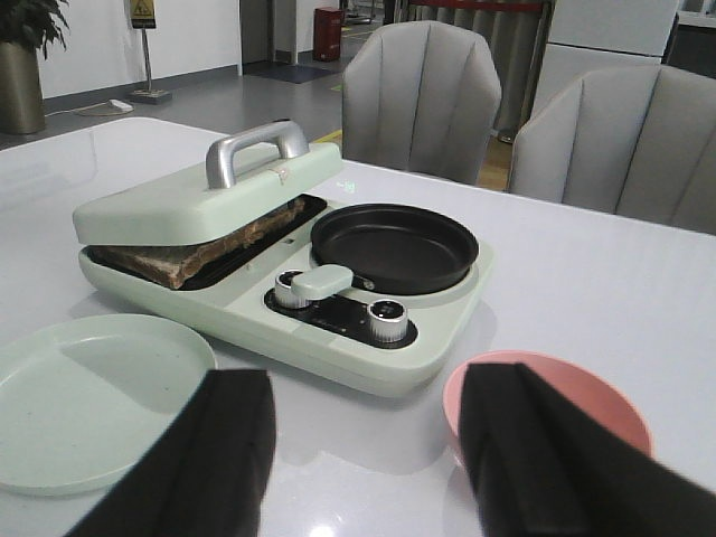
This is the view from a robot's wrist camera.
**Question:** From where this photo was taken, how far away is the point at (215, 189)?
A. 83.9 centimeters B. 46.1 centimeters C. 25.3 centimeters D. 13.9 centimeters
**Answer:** B.

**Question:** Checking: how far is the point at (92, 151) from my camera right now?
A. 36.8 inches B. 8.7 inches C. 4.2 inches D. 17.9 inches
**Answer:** A.

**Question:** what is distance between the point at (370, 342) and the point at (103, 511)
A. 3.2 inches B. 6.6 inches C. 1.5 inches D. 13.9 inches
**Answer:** D.

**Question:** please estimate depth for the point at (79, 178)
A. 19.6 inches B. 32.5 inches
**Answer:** B.

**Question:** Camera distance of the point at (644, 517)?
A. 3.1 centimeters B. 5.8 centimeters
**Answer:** B.

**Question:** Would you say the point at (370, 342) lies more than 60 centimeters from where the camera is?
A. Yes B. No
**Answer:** B.

